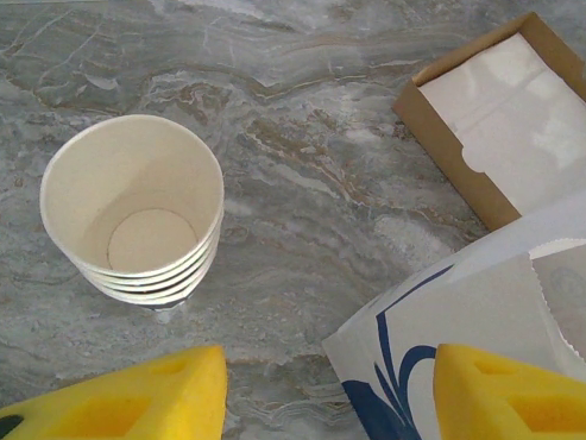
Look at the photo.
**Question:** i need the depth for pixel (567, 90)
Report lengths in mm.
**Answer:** 531 mm

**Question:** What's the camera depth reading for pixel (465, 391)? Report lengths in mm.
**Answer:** 74 mm

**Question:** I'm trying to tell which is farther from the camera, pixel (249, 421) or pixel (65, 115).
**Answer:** pixel (65, 115)

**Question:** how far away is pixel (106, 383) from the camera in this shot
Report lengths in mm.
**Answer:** 77 mm

